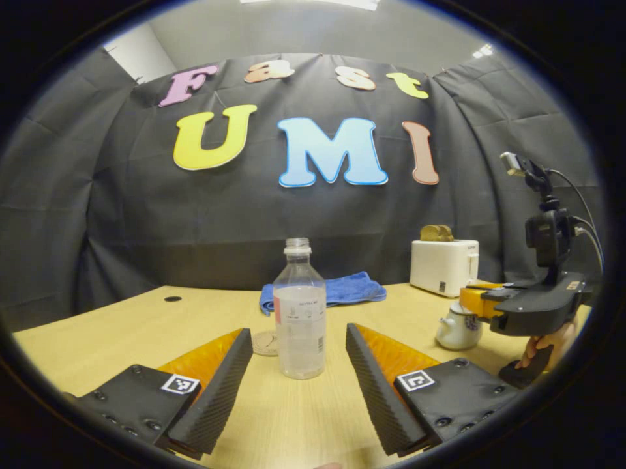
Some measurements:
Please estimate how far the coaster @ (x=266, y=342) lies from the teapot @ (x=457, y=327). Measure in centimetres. 32.3 cm.
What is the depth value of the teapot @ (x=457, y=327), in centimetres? 23.0 cm.
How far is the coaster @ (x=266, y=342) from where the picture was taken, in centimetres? 31.8 cm.
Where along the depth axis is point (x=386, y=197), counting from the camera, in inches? 27.7 in.
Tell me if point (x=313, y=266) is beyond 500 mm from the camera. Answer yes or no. Yes.
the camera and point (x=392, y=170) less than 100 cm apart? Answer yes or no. Yes.
